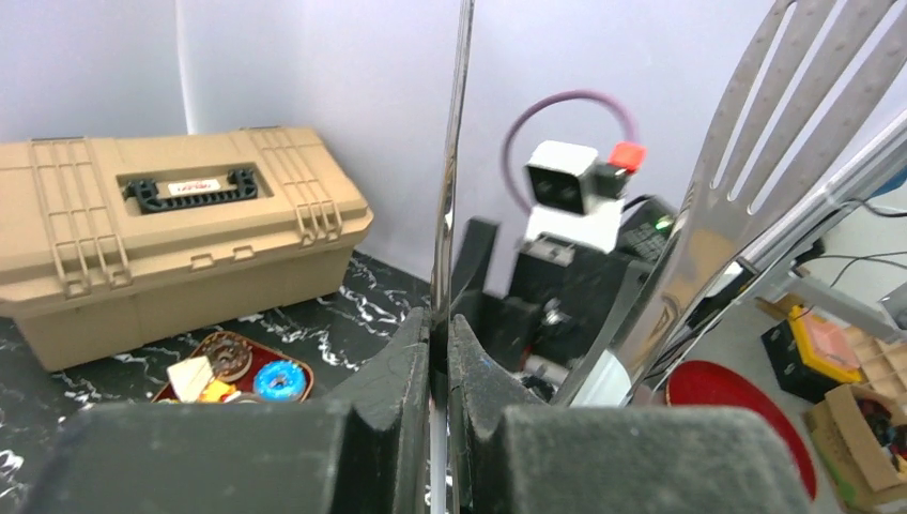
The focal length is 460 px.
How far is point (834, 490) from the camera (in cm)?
179.1
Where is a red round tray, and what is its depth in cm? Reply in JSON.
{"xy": [704, 384], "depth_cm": 93.3}
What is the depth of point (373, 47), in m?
0.684
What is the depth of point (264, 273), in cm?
65.9
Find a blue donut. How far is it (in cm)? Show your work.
Location: (281, 382)
Edge pixels: (254, 381), (306, 381)
Size in the image = 306 - 254 = 52 px
True size ~ 7.0 cm
Depth = focal length * true size / size in the image = 460 * 7.0 / 52 = 61.9 cm
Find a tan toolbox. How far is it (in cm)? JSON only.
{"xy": [171, 235], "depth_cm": 52.9}
